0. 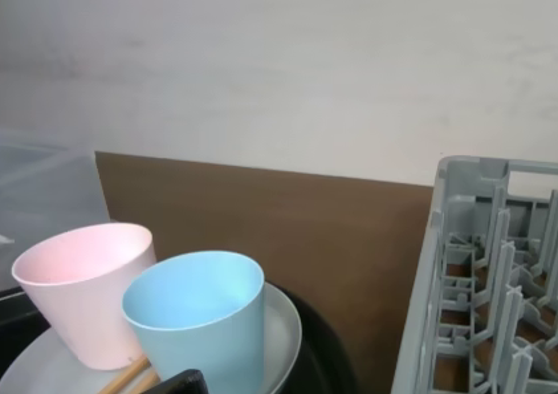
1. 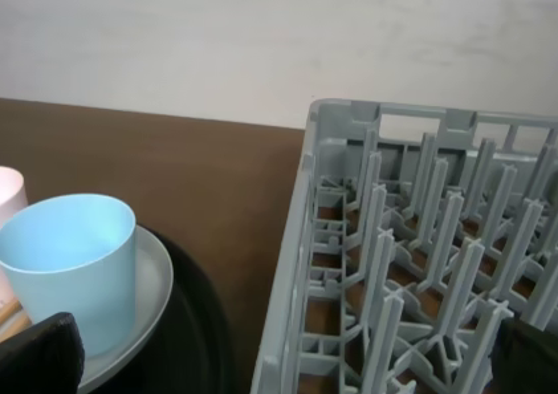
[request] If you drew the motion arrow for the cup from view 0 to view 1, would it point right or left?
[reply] left
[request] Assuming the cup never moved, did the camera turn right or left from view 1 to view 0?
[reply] left
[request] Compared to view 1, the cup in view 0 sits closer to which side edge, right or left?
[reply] right
